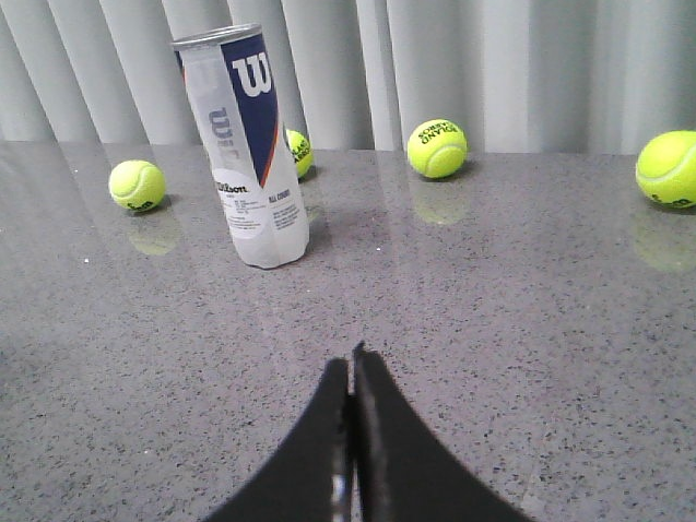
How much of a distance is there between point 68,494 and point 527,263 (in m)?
0.360

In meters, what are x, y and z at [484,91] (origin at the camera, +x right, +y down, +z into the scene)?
(0.169, -0.211, 0.666)

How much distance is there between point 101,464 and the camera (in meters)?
0.329

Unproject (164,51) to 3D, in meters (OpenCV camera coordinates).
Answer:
(-0.305, -0.348, 0.892)

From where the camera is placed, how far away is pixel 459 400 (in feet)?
1.070

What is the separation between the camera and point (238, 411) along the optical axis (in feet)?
1.146

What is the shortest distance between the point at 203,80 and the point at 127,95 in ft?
2.241

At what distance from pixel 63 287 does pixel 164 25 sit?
0.511m

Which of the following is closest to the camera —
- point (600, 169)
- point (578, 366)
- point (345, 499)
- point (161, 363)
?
point (345, 499)

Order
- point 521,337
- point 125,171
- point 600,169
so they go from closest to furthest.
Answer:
point 521,337
point 600,169
point 125,171

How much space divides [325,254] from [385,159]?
0.851 feet

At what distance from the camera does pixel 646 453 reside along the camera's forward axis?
275 mm

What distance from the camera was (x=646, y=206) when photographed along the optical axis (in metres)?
0.495

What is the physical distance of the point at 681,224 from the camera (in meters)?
0.461

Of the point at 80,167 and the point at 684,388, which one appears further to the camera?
the point at 80,167

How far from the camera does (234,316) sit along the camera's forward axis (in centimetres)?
44.8

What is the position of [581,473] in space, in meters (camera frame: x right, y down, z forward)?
(0.116, 0.105, 0.272)

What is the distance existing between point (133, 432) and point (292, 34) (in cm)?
58.4

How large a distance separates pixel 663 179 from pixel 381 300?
10.39 inches

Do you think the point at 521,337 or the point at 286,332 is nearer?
the point at 521,337

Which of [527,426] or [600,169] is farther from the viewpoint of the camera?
[600,169]

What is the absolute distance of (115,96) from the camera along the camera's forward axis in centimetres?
100.7

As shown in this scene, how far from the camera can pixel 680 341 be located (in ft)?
1.116
